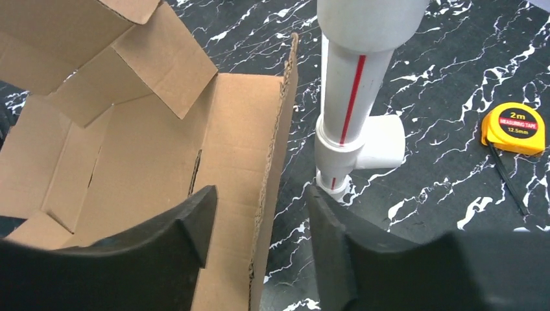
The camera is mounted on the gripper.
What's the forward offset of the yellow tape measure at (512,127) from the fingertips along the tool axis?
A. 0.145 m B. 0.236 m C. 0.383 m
A
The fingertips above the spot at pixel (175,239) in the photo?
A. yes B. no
A
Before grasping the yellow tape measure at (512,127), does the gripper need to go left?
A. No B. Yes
A
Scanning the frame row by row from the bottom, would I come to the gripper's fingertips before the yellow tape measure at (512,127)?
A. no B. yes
B
